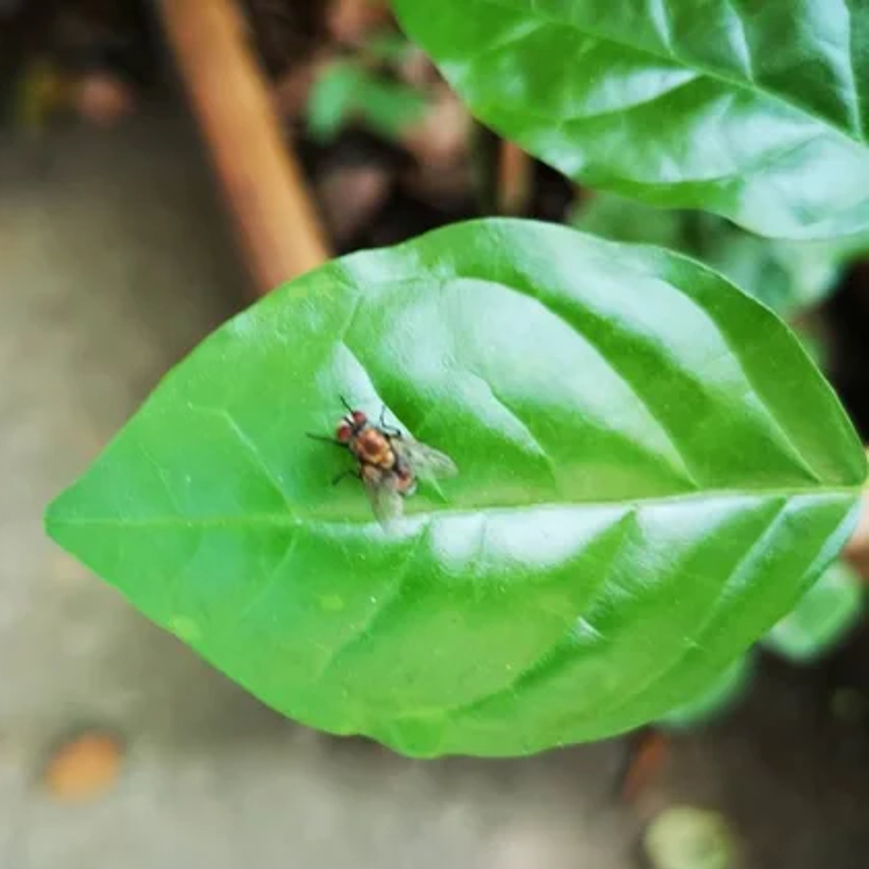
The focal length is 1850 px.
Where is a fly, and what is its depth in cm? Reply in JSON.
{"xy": [387, 463], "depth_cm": 13.9}
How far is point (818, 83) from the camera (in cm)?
14.0
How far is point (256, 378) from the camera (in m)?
0.141
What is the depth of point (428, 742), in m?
0.143
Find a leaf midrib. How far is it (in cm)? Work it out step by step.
Location: (451, 510)
Edges: (48, 523), (859, 492)
Apparent size = √((859 − 48)² + (523 − 492)²) = 812 px
True size ≈ 6.1 cm
Distance = focal length × true size / apparent size = 1850 × 6.1 / 812 = 13.9 cm
